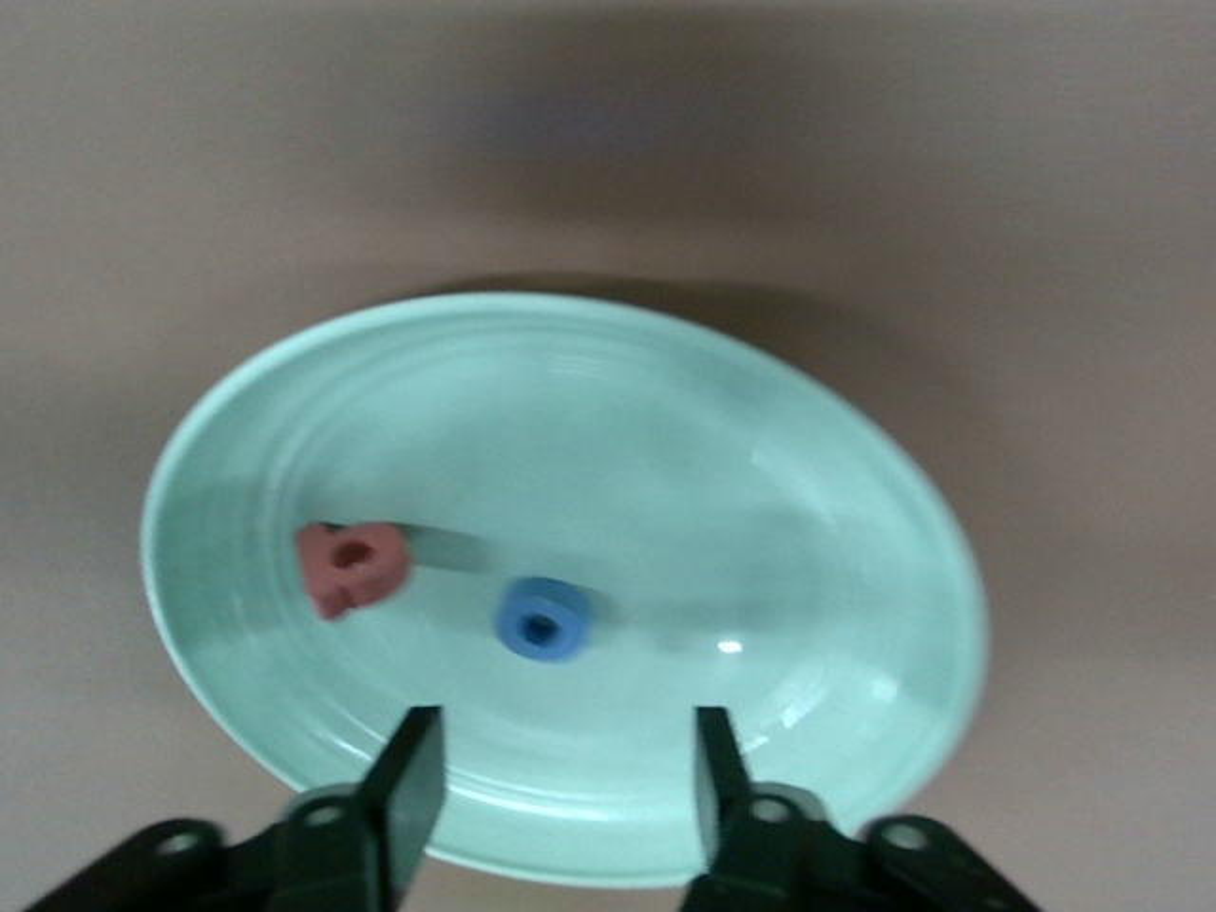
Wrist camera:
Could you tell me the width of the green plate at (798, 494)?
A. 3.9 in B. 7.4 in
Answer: B
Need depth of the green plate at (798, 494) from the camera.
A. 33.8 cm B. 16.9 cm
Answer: B
